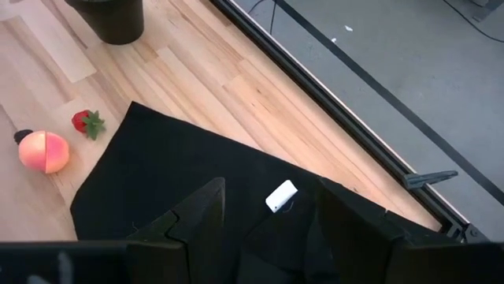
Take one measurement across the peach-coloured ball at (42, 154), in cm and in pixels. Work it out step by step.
Physical size ≈ 4.8 cm
Opposite edges: (38, 169), (49, 133)
Apparent size = √((49 − 38)² + (169 − 133)²) = 38 px
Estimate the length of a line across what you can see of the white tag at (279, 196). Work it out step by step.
Physical size ≈ 4.9 cm
Opposite edges: (269, 207), (292, 183)
Apparent size = √((292 − 269)² + (207 − 183)²) = 33 px
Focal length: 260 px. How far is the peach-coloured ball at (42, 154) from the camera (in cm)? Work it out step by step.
Distance from the camera = focal length × physical size / apparent size = 260 × 4.8 / 38 = 32.8 cm
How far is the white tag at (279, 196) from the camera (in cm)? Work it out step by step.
Distance from the camera = focal length × physical size / apparent size = 260 × 4.9 / 33 = 38.6 cm
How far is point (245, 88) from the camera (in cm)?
43.9
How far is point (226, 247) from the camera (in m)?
0.330
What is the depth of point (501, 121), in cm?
161.8
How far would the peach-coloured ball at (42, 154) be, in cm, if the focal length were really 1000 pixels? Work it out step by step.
Distance from the camera = focal length × physical size / apparent size = 1000 × 4.8 / 38 = 126.3 cm
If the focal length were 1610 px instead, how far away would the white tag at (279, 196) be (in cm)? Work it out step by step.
Distance from the camera = focal length × physical size / apparent size = 1610 × 4.9 / 33 = 239.1 cm
